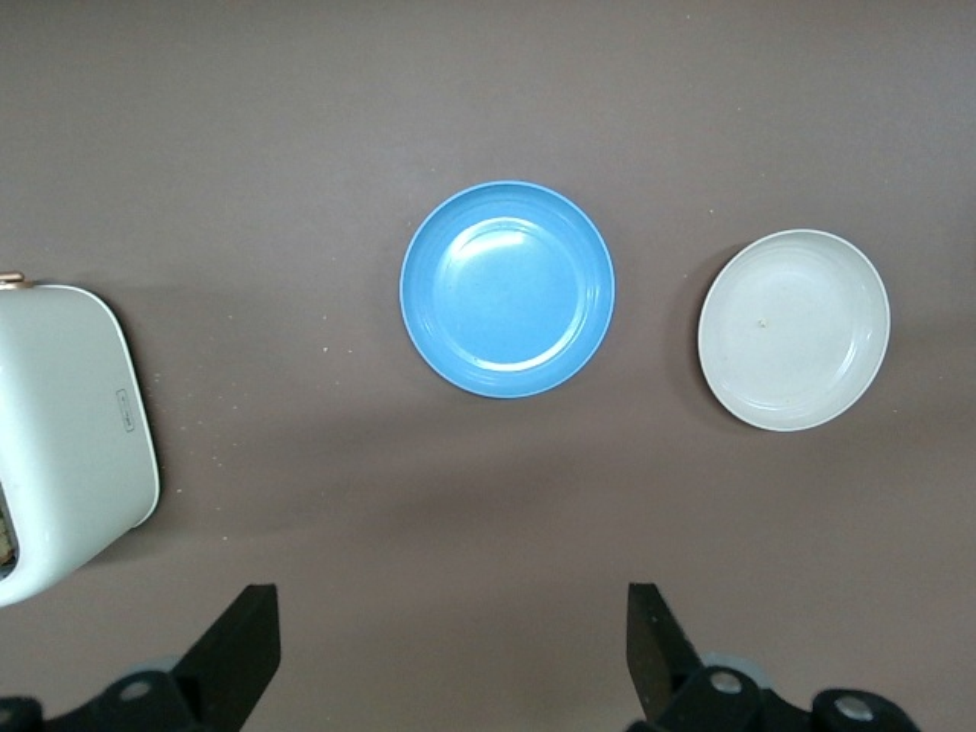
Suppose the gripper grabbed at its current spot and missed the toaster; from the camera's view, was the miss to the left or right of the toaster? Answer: Right
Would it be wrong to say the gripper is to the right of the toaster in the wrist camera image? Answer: No
